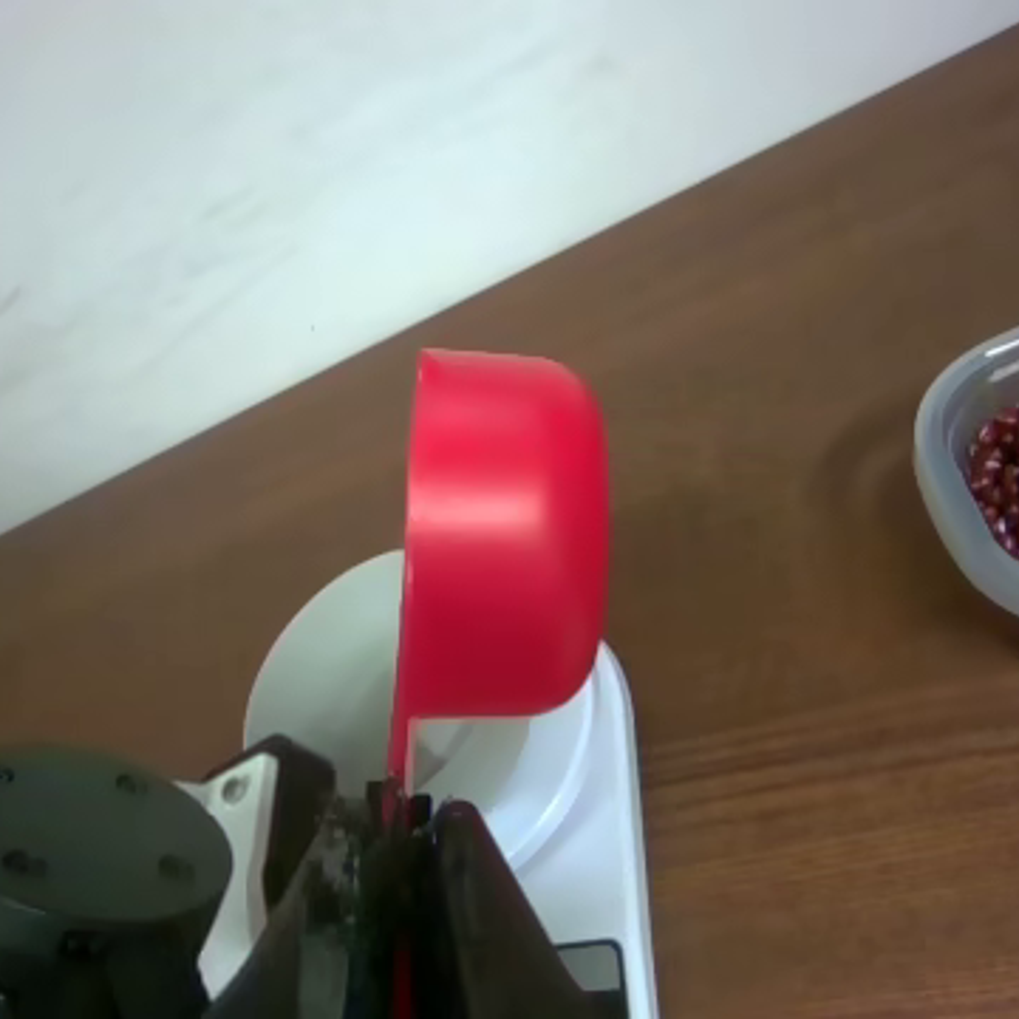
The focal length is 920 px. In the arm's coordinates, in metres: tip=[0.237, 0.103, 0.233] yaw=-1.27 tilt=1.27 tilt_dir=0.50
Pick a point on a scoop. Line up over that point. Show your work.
Scoop: pixel (505, 533)
Spot straight below the gripper: below the picture
Error right in the picture: about 0.017 m
Error up in the picture: about 0.030 m
Picture right, in the arm's axes = (cos(yaw), sin(yaw)) = (cos(-1.27), sin(-1.27)) = (0.296, -0.955)
Picture up, in the arm's axes = (-sin(yaw), cos(yaw)) = (0.955, 0.296)
Move = error right * picture right + error up * picture up = 0.017 * (0.296, -0.955) + 0.030 * (0.955, 0.296) = (0.034, -0.007) m
Target = tip + move = (0.237, 0.103) + (0.034, -0.007) = (0.271, 0.096) m
Distance to move = sqrt(0.034^2 + (-0.007)^2) = 0.035 m
Lined up before moving (within 0.02 m)? 0.035 >= 0.02, so no
